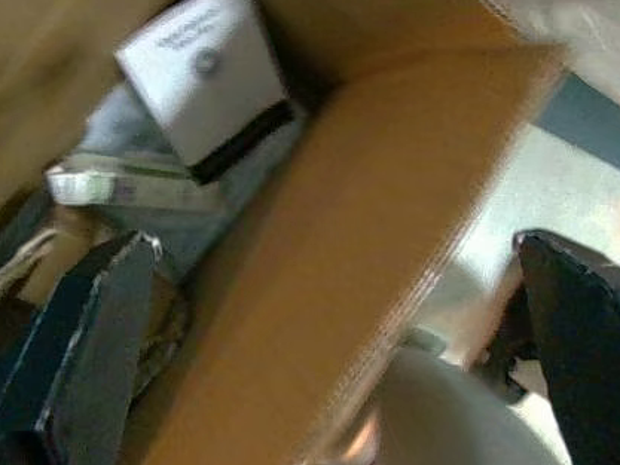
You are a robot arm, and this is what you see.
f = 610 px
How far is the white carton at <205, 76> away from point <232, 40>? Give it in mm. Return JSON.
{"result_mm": 34}

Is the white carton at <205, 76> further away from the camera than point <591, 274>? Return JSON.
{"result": true}

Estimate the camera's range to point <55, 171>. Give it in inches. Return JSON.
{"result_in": 17.5}

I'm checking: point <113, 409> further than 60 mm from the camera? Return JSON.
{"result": true}

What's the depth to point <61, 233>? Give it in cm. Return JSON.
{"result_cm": 44.9}

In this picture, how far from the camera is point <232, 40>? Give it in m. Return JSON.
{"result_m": 0.447}

